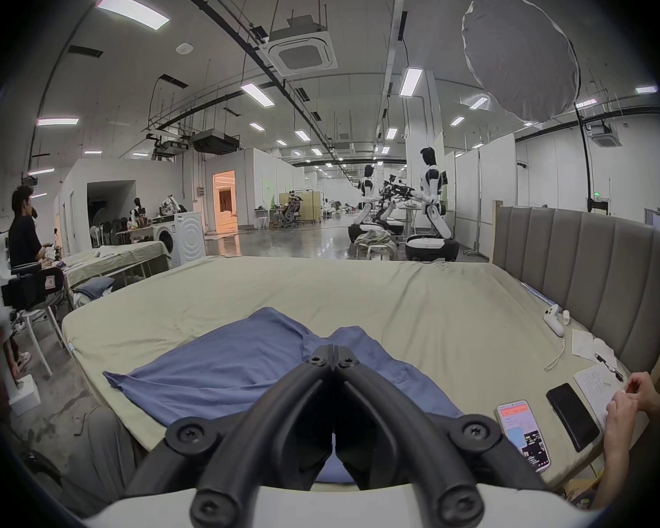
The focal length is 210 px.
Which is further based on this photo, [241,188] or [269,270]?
[241,188]

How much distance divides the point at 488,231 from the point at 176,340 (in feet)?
11.75

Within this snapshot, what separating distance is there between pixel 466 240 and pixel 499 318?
11.508ft

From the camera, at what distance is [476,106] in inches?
193.98

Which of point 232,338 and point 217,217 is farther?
point 217,217

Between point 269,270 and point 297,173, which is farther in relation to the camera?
point 297,173

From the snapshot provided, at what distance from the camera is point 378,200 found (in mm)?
3797

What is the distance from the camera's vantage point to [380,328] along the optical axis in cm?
50.7

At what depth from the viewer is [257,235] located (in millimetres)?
6038

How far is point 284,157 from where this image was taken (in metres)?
8.23

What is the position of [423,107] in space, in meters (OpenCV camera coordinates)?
(2.809, -4.716, 4.675)

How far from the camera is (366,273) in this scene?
941 millimetres

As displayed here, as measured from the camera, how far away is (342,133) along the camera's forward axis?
7.94m

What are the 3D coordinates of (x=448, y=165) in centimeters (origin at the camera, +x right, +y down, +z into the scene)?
(263.2, -218.0, 378.2)

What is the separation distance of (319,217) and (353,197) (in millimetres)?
1642

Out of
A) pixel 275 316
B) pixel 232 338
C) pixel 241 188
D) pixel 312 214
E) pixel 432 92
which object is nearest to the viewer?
pixel 232 338

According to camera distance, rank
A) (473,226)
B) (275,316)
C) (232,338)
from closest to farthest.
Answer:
(232,338)
(275,316)
(473,226)

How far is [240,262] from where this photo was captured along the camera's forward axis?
1.19 m

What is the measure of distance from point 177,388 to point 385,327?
49.3cm

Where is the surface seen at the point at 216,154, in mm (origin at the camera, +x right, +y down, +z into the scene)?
(-4414, -4255, 6570)

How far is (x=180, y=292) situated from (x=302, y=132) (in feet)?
26.33

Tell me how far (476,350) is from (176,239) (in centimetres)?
311.4

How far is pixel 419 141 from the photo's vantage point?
5.09 meters
